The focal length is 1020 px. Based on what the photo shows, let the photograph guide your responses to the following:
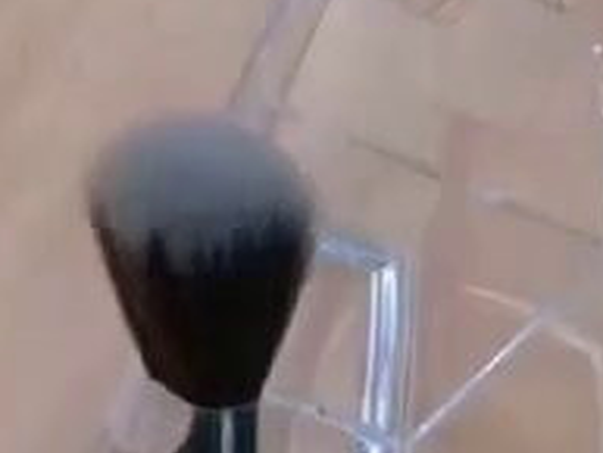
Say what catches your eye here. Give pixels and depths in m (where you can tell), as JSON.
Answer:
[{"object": "clear tray", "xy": [495, 295]}, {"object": "fluffy white-tipped tuft", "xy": [204, 248], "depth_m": 0.089}]

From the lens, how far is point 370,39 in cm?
31.9

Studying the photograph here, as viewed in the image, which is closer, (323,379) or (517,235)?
(323,379)

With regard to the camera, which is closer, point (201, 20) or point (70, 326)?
point (70, 326)

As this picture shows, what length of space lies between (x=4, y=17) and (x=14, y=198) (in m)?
0.06

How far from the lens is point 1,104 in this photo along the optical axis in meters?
0.25

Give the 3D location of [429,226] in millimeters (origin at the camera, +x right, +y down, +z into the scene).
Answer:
(33, 1, 279)

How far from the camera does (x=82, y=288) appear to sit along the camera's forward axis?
22.8cm

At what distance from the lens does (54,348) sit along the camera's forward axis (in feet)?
0.71

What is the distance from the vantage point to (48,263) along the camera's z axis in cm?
22.8

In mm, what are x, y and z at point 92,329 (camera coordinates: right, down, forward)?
(-47, 23, 222)

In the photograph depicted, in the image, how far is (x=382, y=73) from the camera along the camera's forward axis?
1.022 feet

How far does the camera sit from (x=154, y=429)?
0.21m

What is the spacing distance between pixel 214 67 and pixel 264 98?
16 mm

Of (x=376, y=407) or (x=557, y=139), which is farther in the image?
(x=557, y=139)

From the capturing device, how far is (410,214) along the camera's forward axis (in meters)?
0.28

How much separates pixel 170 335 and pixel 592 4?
31.4cm

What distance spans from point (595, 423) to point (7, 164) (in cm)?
15.8
